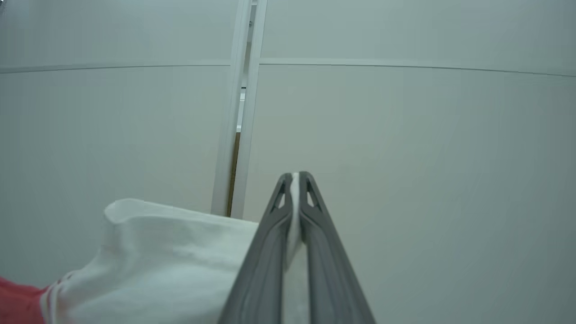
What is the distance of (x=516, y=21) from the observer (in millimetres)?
571

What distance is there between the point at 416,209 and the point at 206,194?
513mm

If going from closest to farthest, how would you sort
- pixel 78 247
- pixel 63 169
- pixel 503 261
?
pixel 503 261 < pixel 78 247 < pixel 63 169

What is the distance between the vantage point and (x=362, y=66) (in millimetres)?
590

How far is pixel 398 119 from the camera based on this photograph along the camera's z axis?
55.5cm

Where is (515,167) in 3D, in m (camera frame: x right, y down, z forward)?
(0.542, 0.014, 0.509)

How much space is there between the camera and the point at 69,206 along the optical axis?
1.936 feet

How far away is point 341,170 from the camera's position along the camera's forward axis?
543mm

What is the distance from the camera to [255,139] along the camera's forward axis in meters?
0.58

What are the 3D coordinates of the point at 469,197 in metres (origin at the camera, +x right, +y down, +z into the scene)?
(0.420, 0.085, 0.505)

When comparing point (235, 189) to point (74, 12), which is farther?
point (74, 12)

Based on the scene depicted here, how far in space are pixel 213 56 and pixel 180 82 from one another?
124 mm

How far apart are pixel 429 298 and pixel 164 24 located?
1.03 m

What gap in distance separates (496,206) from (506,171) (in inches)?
3.55

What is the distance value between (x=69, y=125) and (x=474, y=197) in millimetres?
1117

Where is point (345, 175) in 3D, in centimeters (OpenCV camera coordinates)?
(14.0, 3.6, 53.9)

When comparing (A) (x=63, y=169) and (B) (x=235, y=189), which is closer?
(B) (x=235, y=189)

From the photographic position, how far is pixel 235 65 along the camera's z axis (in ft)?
2.06

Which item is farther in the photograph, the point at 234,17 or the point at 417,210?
the point at 234,17

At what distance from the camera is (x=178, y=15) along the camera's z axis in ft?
2.25

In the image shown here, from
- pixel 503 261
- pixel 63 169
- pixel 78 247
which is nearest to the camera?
pixel 503 261

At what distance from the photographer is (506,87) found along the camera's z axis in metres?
0.55

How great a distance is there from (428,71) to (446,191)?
313mm
